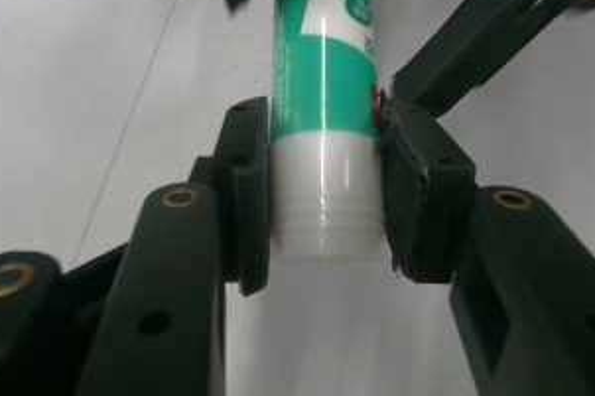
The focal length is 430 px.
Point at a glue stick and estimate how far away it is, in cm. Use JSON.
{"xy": [324, 87], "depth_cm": 8.1}
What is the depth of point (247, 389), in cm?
13.2
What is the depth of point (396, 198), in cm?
8.0
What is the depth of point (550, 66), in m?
0.17
